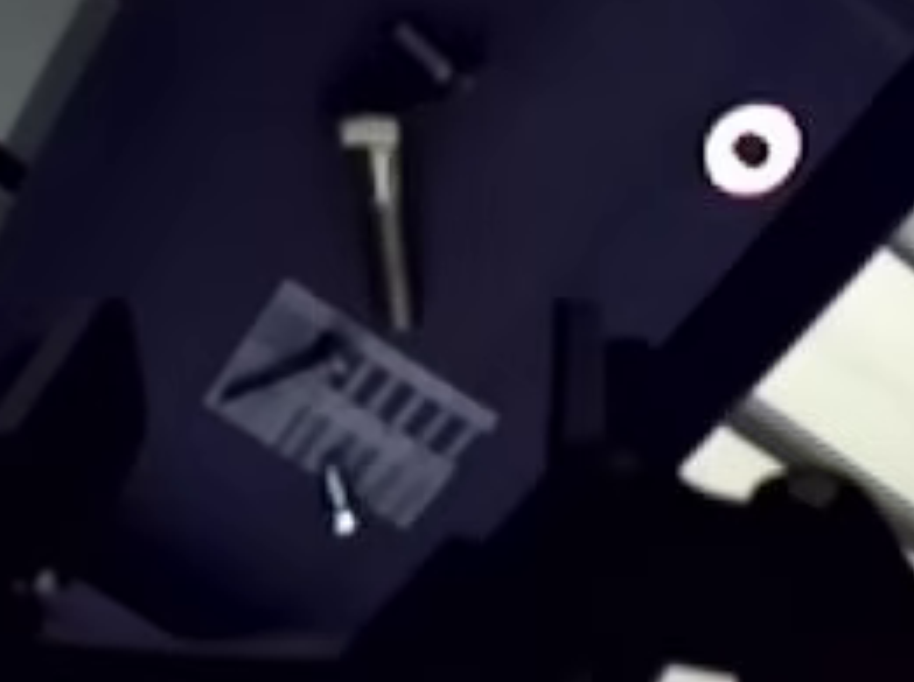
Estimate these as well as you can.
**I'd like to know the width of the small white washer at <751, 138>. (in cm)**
~1.7 centimetres.

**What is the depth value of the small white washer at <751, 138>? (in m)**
~0.241 metres.

